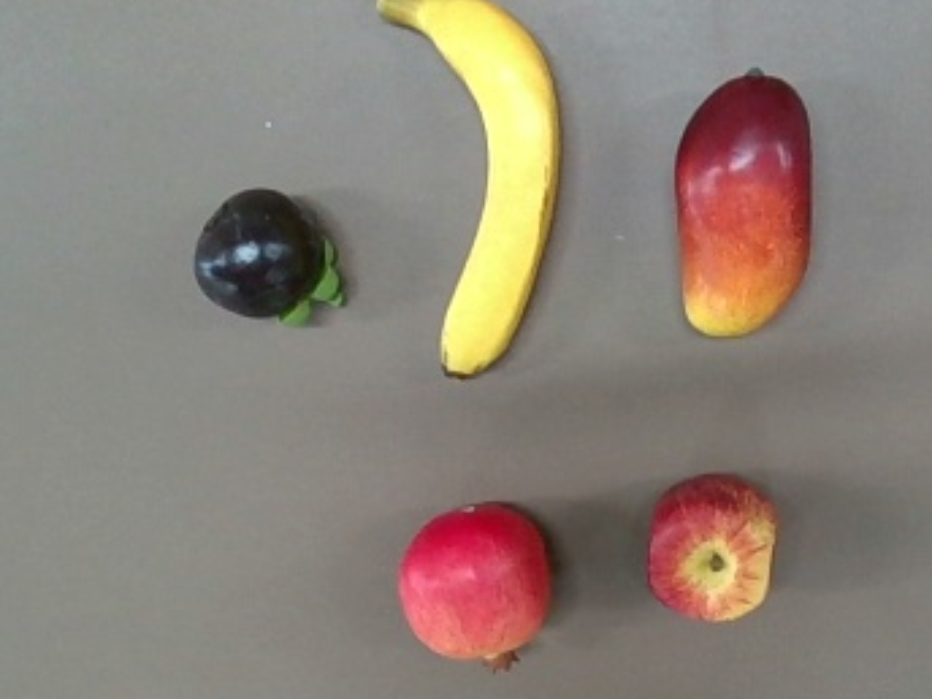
**Question:** To push the apple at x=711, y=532 off the farther of the photo's left and right edges, which side of it do I poke, right or left?
**Answer:** right

**Question:** Bucketing x into two bins where bin 0 is the left half, which does the elongated red-yellow fruit at x=743, y=169 fall in, column 1 or column 0?
**Answer:** column 1

**Question:** Which image half, left or right, should the arm drop a lid in so it shares a side with the apple?
**Answer:** right

**Question:** Someone sharing the camera's viewpoint is told to glance toward the elongated red-yellow fruit at x=743, y=169. With 12 o'clock straight ahead, should they glance nearer 9 o'clock or 3 o'clock?
**Answer:** 3 o'clock

